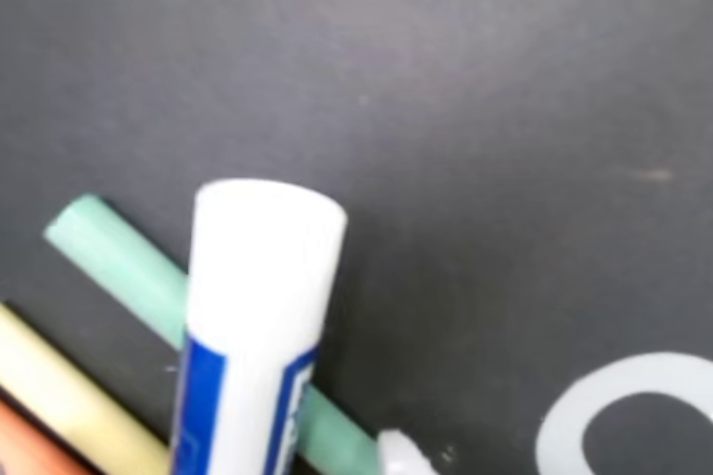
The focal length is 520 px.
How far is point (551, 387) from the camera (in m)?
0.089
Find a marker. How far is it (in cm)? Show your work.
Position in the image: (252, 325)
Opposite edges: (182, 369), (308, 382)
Apparent span = √((308 - 182)² + (382 - 369)²) = 127 px
Actual span ≈ 1.6 cm
Depth = focal length × actual span / apparent span = 520 × 1.6 / 127 = 6.6 cm
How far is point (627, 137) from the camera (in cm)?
7.7
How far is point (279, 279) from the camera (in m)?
0.061
